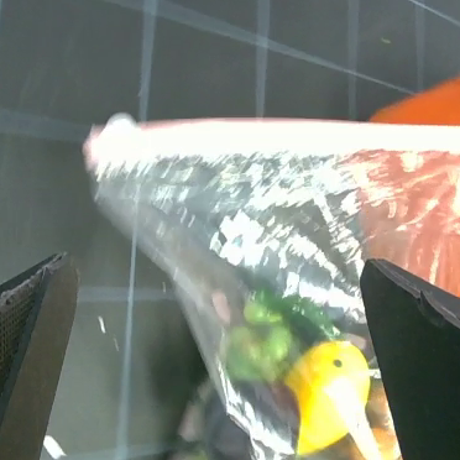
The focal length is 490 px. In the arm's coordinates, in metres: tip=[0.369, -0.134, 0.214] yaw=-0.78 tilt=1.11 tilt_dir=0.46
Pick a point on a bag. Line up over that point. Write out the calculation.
Bag: pixel (264, 214)
Where the gripper would land: (59, 273)
Offset right in the picture ≈ 0.119 m
Offset up in the picture ≈ 0.039 m
Picture right, in the arm's axes = (cos(yaw), sin(yaw)) = (cos(-0.78), sin(-0.78)) = (0.711, -0.703)
Picture up, in the arm's axes = (-sin(yaw), cos(yaw)) = (0.703, 0.711)
Move = offset right × picture right + offset up × picture up = 0.119 × (0.711, -0.703) + 0.039 × (0.703, 0.711) = (0.112, -0.056) m
Goal = tip + move = (0.369, -0.134) + (0.112, -0.056) = (0.481, -0.190) m
Length of the move = √(0.112² + (-0.056)²) = 0.125 m
Already lined up (within 0.02 m)? 0.125 ≥ 0.02, so no
